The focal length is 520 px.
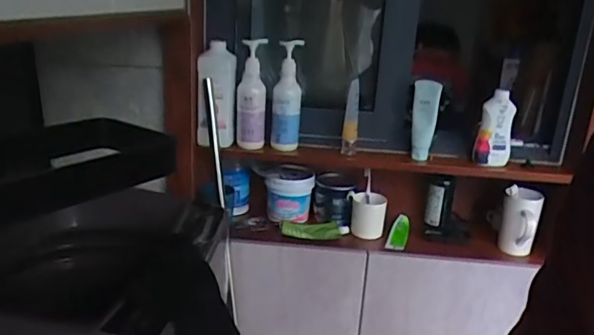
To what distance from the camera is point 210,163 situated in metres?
1.220

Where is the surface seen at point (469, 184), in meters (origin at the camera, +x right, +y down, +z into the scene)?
(0.448, 0.044, 1.340)

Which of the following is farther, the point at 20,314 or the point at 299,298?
the point at 299,298

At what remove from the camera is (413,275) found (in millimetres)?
1198

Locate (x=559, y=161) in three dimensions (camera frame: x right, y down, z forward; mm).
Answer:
(609, -14, 1200)

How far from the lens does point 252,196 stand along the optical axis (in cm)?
138.1

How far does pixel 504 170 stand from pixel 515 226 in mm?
143

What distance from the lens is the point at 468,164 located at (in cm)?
116.1

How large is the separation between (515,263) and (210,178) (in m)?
0.741

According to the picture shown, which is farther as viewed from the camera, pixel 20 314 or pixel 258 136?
pixel 258 136

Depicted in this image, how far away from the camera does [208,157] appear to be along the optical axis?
3.953ft

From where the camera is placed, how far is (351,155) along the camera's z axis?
1.196 m

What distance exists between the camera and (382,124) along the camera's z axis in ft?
4.217

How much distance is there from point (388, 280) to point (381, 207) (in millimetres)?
188

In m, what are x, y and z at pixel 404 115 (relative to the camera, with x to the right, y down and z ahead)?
(0.277, -0.134, 1.334)

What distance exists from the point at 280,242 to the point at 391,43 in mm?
527

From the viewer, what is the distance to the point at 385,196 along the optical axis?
1316mm

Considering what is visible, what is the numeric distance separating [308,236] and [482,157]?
446 millimetres

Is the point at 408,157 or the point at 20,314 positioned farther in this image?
the point at 408,157

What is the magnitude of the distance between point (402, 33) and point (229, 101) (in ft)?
1.415

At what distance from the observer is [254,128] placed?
1159 mm
